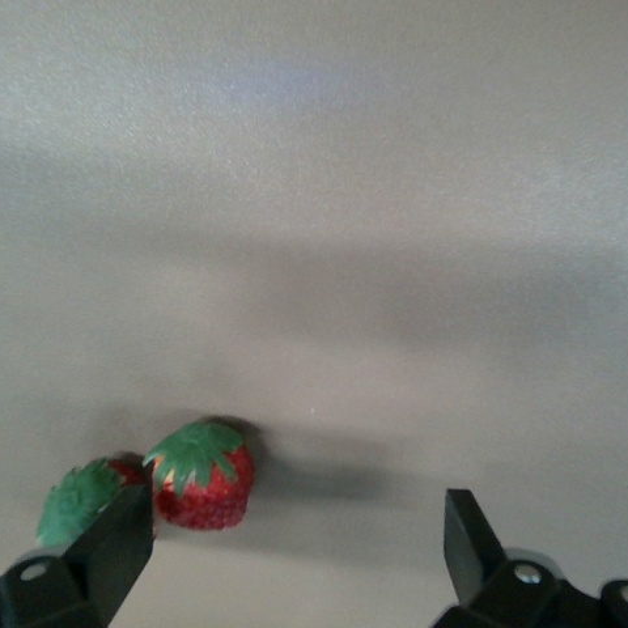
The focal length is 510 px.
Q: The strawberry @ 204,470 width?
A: roughly 2.9 centimetres
